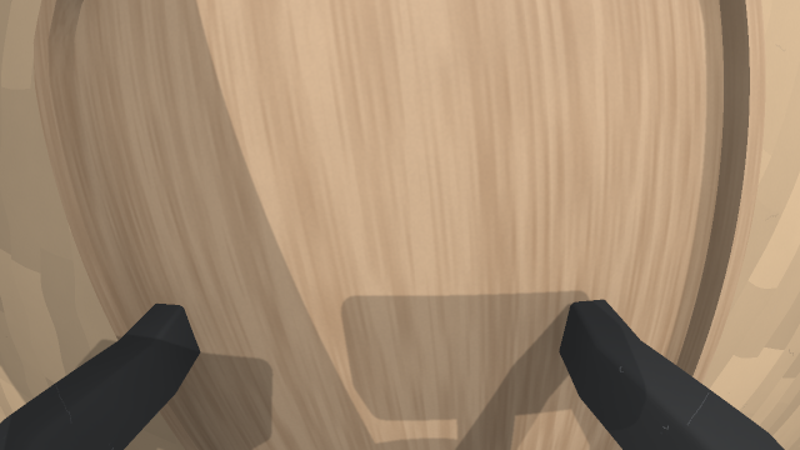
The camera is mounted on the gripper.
What left-right shift would put the TCP in line with the tray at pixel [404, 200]?

The arm's lateral step to align the jaws with the tray is 0.8cm to the right.

up or down in the picture so the gripper points at point [14, 226]

To face point [14, 226] head-on, the arm should shift in its camera frame up.

Left/right offset of point [771, 148] with respect to the end effector?

Relative to the jaws, the side-to-side position of point [771, 148] is 10.8cm to the right.

Find the offset of point [19, 159] from the fingertip point, expressed in the gripper frame.

Along the gripper's own axes, point [19, 159] is offset from the fingertips by 10.6cm to the left, 4.7cm up and 0.6cm forward.

how much further forward from the gripper tips to point [771, 148]

The approach-axis offset between the TCP and point [771, 148] is 0.5cm.

teleop check: sideways distance from claw to point [14, 226]?

Compared with the fingertips, point [14, 226] sits off to the side by 12.0cm to the left.

